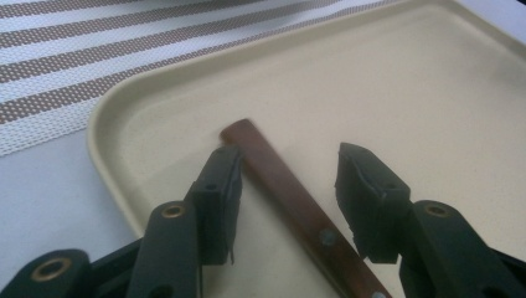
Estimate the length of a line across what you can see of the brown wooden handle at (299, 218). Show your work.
Real size ≈ 1.4 cm
Edges: (290, 226), (316, 205)
Size in the image = √((316 - 290)² + (226 - 205)²) = 33 px
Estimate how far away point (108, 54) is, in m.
0.14
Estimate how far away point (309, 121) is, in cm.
14.9
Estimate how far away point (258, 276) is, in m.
0.10
